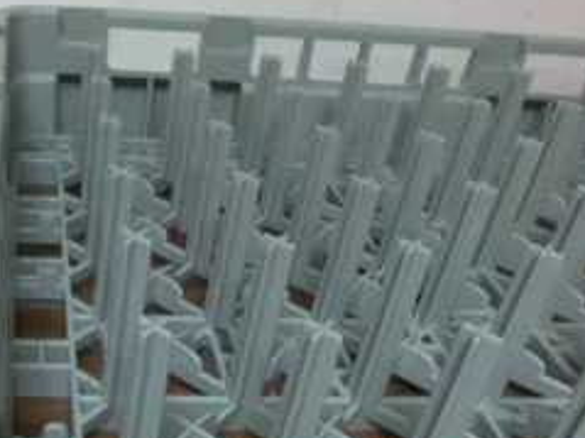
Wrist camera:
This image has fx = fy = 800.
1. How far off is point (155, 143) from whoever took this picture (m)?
about 0.53 m
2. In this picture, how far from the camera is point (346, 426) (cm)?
about 34 cm
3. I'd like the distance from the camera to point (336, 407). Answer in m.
about 0.35 m
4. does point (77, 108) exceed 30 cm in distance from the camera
yes
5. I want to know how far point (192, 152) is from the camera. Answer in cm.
about 44 cm
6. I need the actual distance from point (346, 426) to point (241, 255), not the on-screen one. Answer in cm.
about 9 cm
